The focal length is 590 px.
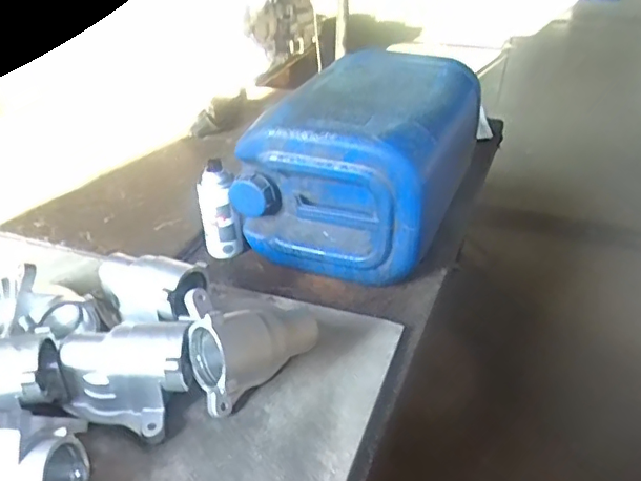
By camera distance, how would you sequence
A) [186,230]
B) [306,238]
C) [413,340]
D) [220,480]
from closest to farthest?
[220,480]
[413,340]
[306,238]
[186,230]

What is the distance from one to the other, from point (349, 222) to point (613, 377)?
0.75 meters

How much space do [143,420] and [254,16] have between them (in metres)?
2.31

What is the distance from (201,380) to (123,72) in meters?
2.20

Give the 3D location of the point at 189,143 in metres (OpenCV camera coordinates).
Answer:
(-0.294, -0.219, 1.324)

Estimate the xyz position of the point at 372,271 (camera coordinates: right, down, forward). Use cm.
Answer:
(7.5, 4.4, 84.3)

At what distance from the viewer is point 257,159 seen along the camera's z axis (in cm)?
81.2

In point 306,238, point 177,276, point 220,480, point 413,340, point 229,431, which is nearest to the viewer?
point 220,480

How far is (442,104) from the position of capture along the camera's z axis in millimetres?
885

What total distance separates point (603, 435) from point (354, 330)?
0.75 metres

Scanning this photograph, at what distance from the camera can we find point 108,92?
2.56m

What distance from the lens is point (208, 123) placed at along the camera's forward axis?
53.46 inches

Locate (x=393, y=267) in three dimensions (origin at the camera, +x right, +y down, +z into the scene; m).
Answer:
(0.104, 0.038, 0.835)

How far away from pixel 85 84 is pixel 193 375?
227.9cm

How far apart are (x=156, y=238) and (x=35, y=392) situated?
401mm

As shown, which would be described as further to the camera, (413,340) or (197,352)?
(413,340)

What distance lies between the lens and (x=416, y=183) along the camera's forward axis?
76.5 centimetres

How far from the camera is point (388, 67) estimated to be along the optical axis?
1.02 m

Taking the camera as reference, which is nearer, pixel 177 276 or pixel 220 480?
pixel 220 480

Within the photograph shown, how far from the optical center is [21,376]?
1.923 ft

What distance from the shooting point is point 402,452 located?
1225 mm

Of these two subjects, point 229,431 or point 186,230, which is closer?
point 229,431

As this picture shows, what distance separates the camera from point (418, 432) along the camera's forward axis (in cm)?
124.4
